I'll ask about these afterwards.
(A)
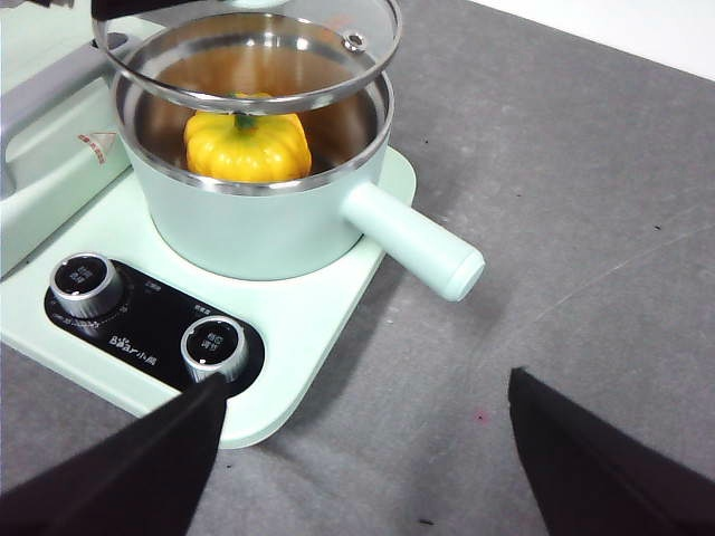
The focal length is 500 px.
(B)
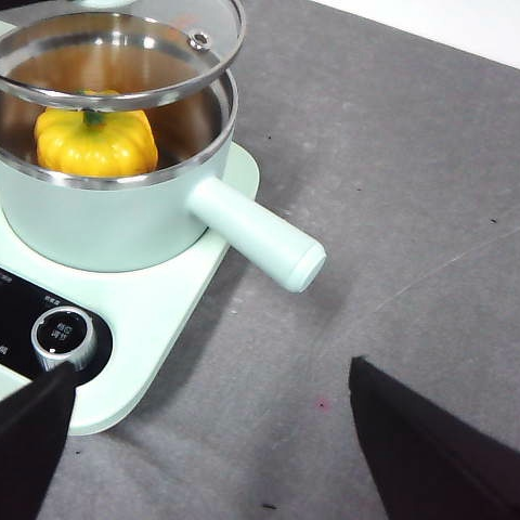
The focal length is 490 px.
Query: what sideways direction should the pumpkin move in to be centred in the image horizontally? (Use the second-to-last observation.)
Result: right
